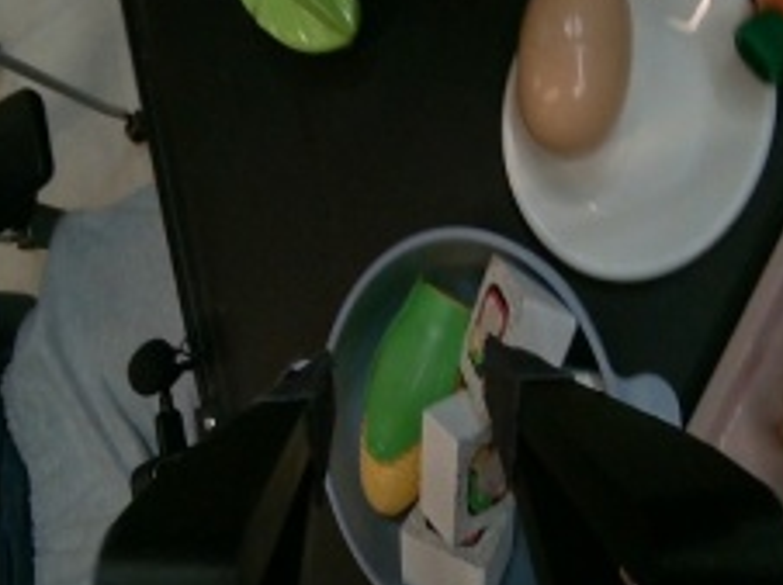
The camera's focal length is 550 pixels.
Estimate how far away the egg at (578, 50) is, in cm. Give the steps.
Actual span ≈ 3.8 cm
Opposite edges: (521, 50), (628, 50)
Span in the image = 628 - 521 = 107 px
Depth = focal length * actual span / span in the image = 550 * 3.8 / 107 = 19.5 cm
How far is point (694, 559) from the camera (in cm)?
7.1
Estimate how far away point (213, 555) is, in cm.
7.2
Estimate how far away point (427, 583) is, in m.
0.215
